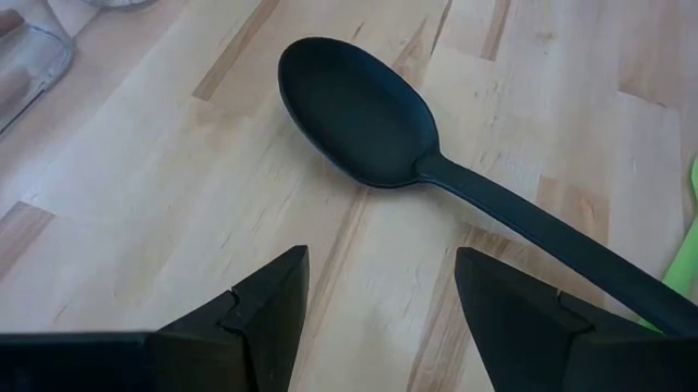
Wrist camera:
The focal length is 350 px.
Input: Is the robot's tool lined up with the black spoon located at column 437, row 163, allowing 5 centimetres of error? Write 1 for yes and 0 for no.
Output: 1
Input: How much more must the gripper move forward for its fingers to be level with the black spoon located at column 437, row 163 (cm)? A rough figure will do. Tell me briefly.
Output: Approx. 9 centimetres.
